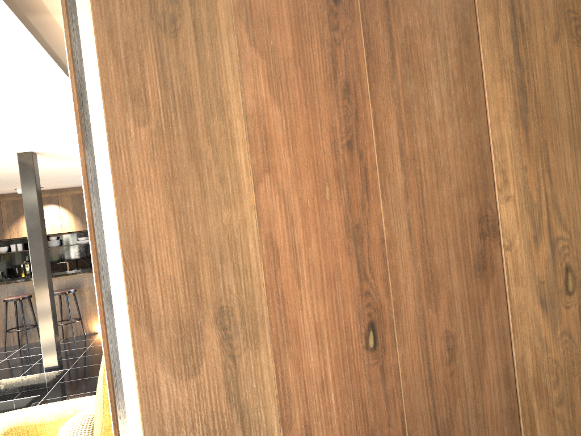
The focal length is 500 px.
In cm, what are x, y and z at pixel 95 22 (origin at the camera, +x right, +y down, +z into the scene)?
(-42, -43, 108)

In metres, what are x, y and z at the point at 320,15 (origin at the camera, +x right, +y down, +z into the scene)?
(0.07, -0.49, 1.17)

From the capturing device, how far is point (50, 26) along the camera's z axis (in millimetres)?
3420

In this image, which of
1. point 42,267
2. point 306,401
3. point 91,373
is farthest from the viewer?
point 42,267

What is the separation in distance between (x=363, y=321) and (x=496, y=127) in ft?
1.92

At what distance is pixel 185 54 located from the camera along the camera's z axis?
1112 mm

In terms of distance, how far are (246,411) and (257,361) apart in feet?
0.37

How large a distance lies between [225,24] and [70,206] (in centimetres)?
1076

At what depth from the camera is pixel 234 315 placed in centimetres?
113

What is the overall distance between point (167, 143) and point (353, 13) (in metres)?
0.53

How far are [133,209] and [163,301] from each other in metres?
0.21

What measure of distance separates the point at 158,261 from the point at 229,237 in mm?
163

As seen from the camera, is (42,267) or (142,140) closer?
(142,140)

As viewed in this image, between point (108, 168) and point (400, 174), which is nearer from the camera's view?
point (108, 168)

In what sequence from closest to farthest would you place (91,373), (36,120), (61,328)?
(36,120)
(91,373)
(61,328)

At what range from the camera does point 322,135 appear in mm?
1170

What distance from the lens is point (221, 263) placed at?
113 centimetres

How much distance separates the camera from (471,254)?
4.07ft

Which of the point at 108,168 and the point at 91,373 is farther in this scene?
the point at 91,373

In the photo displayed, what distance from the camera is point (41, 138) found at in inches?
216

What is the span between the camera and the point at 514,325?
4.13 feet

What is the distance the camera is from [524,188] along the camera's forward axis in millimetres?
1266

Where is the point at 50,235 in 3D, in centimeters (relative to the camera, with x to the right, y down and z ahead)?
(-533, 23, 1116)
